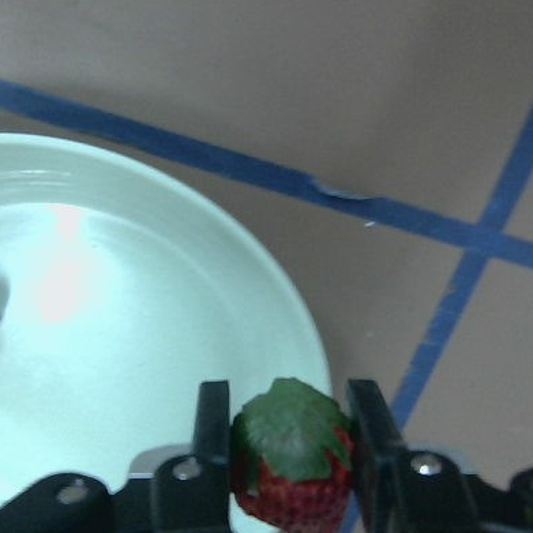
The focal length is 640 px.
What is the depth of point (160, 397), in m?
0.25
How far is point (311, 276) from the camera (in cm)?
23.2
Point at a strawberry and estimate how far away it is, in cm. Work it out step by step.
Location: (292, 443)
Edge pixels: (289, 531), (294, 379)
Size in the image = sqrt((294 - 289)^2 + (531 - 379)^2) = 152 px
True size: about 3.2 cm
Depth = focal length * true size / size in the image = 640 * 3.2 / 152 = 13.5 cm
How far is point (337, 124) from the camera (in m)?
0.21
